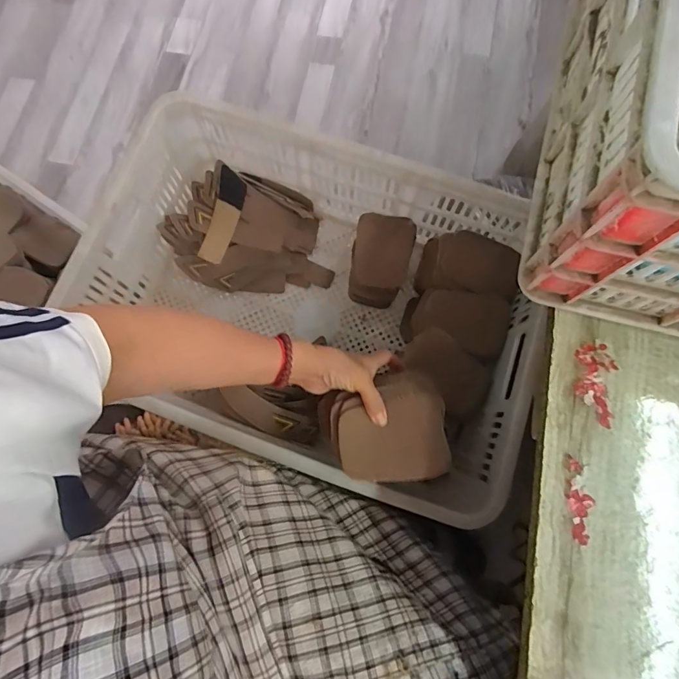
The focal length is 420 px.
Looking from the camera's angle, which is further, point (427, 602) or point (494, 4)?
point (494, 4)

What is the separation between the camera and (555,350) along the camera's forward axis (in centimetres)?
37.2

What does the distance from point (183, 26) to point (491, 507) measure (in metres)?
1.485

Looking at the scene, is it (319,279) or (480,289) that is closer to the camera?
(480,289)

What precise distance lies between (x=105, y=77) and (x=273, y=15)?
0.512 m

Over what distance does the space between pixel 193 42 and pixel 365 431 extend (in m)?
1.316

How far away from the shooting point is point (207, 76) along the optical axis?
1.203m

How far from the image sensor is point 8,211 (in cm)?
88.3

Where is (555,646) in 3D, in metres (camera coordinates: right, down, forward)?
(0.163, 0.233, 0.318)

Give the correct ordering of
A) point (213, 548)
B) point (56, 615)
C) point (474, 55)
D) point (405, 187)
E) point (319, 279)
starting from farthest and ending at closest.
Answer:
point (474, 55) > point (319, 279) > point (405, 187) > point (213, 548) > point (56, 615)

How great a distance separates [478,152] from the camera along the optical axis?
1062 mm

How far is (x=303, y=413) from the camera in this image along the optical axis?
60.2cm

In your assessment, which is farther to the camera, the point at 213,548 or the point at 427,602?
the point at 427,602

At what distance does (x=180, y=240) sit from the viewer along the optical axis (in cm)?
68.8

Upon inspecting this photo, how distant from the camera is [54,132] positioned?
113.5cm

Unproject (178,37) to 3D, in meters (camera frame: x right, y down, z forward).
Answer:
(-0.474, -0.888, 1.237)

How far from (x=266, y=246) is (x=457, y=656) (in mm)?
591

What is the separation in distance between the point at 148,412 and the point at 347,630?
323 mm

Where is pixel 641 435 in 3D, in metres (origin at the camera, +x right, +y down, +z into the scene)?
(0.256, 0.081, 0.355)

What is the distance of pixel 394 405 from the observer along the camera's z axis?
0.472 m

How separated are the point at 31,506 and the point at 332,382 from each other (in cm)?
30.4

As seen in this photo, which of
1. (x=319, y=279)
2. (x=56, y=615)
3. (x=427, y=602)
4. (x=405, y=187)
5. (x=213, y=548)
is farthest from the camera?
(x=319, y=279)

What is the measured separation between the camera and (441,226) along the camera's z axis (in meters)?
0.686
